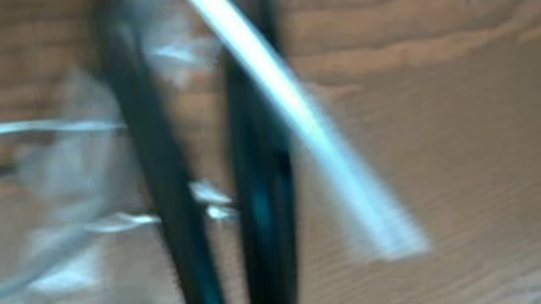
What is the direct line distance between the surface at (520, 150) and the surface at (129, 6)?
=> 285 millimetres
depth of the surface at (195, 7) relative to the surface at (7, 287), how much more
=> 51 millimetres
Tell me how far into the scene the surface at (129, 6) sits, measured from the camera.
=> 291 millimetres
What distance is the surface at (169, 282) from the camera at?
=> 290 millimetres
How far from the camera would you say the surface at (162, 28) is?
=> 298 millimetres
What is the distance between the camera and the surface at (181, 94)?
=> 300 millimetres
distance camera the surface at (520, 150)
=> 409 millimetres
